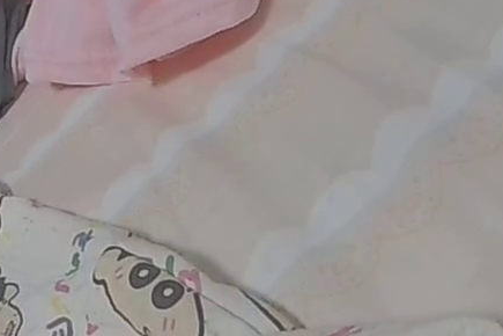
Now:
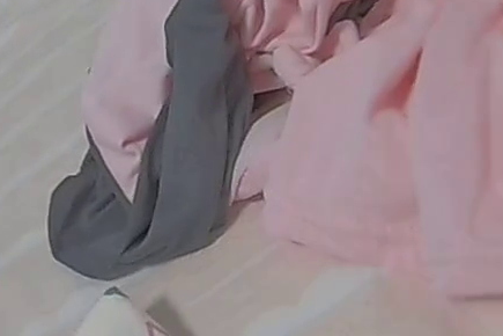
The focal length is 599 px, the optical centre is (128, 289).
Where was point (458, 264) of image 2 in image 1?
[132, 46]
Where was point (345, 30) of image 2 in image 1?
out of view
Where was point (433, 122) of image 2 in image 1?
out of view
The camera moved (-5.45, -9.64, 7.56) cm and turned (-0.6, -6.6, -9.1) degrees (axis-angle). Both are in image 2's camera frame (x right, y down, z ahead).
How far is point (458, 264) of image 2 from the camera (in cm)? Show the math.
Same point in image 1: (132, 46)
Lens distortion: too large to triangulate
Depth by eye ~ 17.0 cm
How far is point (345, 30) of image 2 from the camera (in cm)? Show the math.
Same point in image 1: out of view, so can't triangulate
Depth by eye ~ 24.0 cm
